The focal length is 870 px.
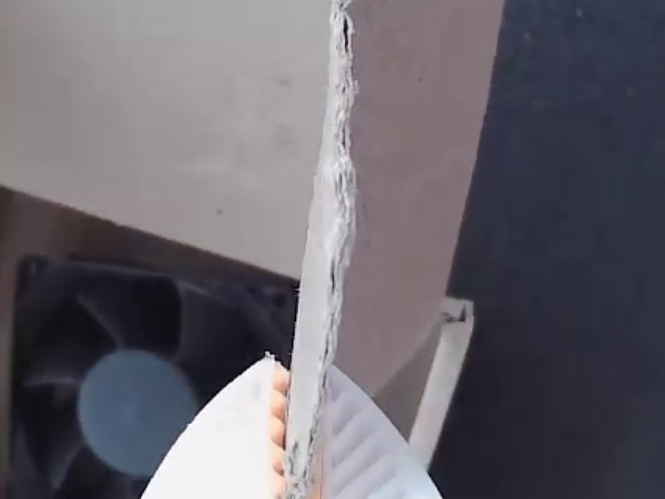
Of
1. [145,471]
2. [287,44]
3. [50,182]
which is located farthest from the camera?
[145,471]

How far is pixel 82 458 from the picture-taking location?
27.1cm

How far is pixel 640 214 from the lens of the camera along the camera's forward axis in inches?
10.49

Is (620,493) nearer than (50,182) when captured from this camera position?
No

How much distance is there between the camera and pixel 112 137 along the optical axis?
0.636 ft

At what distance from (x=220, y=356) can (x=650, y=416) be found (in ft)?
0.466

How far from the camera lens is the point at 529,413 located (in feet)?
0.887

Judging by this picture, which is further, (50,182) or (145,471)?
(145,471)

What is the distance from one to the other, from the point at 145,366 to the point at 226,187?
95 mm

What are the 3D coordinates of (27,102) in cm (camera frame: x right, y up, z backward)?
(-7.4, 3.6, -19.7)

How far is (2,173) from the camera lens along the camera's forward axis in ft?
0.675

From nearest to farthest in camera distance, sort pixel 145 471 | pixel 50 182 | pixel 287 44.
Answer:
pixel 287 44
pixel 50 182
pixel 145 471

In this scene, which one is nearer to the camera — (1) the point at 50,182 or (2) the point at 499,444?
(1) the point at 50,182

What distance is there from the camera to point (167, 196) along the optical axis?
194 millimetres

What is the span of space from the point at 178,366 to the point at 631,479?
15.4 centimetres

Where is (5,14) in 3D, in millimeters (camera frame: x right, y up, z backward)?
(-79, 57, -191)

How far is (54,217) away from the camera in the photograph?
0.298 meters

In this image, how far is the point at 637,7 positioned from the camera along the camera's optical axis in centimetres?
26.8

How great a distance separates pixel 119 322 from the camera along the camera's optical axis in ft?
0.876

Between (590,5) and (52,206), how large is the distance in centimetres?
20.2

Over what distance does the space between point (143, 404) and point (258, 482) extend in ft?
0.501

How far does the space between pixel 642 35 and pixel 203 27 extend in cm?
16.2

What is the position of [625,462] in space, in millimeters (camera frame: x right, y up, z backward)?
(98, -70, -264)
